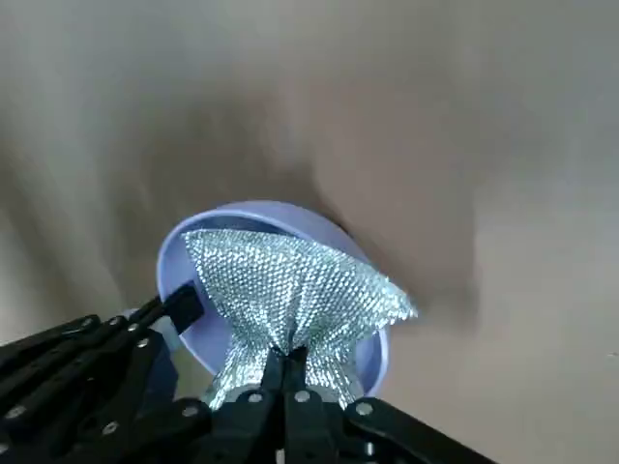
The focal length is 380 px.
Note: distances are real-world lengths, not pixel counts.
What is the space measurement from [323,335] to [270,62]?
0.143 m

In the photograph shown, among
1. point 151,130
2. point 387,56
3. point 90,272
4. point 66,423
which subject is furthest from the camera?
point 90,272

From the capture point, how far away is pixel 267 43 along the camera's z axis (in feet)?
0.635

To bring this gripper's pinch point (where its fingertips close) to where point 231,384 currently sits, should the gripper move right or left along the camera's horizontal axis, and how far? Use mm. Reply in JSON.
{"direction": "left", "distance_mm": 24}

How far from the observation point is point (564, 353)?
21.7 cm

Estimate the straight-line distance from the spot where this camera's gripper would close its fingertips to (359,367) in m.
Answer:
0.063

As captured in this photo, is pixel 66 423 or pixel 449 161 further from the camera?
pixel 449 161

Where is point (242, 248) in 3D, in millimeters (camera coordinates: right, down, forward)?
(-26, 6, 144)

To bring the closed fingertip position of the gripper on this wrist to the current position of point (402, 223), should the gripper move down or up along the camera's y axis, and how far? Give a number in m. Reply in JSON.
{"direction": "up", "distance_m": 0.060}

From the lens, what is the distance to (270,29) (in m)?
0.189

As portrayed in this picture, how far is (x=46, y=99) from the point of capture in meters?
0.267

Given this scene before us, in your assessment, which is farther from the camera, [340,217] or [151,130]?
[151,130]

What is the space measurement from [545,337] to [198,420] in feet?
0.671

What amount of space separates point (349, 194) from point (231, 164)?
78 mm

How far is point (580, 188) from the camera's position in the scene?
0.174 metres

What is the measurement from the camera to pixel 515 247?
19.8cm

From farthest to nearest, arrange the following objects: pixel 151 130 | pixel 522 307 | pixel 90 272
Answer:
pixel 90 272, pixel 151 130, pixel 522 307

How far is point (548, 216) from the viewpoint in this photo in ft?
0.606

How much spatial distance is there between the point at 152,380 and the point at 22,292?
35.6 centimetres

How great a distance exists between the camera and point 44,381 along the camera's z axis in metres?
0.158

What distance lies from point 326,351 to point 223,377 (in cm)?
4.6

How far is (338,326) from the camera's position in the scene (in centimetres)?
14.7

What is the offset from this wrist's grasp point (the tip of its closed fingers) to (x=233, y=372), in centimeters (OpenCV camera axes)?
(-2.4, 0.4, 0.1)

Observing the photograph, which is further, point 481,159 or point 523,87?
point 481,159

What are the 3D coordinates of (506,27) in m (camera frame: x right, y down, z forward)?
(0.082, -0.086, 0.155)

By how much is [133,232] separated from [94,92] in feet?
0.353

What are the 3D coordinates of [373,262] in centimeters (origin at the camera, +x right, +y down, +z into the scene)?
(3.9, 1.8, 23.4)
